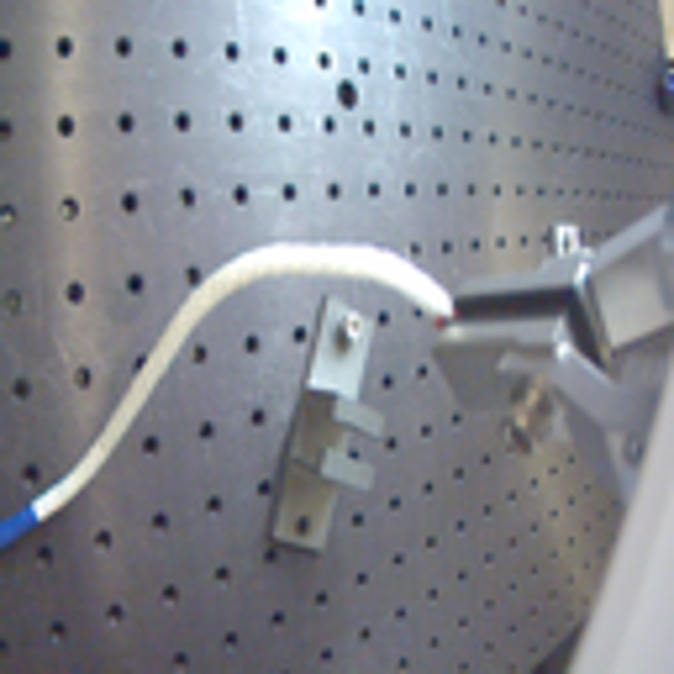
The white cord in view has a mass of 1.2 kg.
If you measured straight from the spot at pixel 65,387 to the clip at pixel 334,429 with a ruler, what would you get in centimetres? approx. 12.0 cm
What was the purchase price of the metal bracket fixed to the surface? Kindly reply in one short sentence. The price of the bracket cannot be determined from the photograph.
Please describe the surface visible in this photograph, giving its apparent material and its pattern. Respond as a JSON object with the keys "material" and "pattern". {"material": "metal", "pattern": "rows of small round holes"}
Work out which of the spot at pixel 423,65 and the clip at pixel 334,429 is closer to the camera. the clip at pixel 334,429
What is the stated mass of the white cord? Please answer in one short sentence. The stated mass of the white cord is 1.2 kg.
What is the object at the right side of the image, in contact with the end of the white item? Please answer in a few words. A metallic robotic gripper
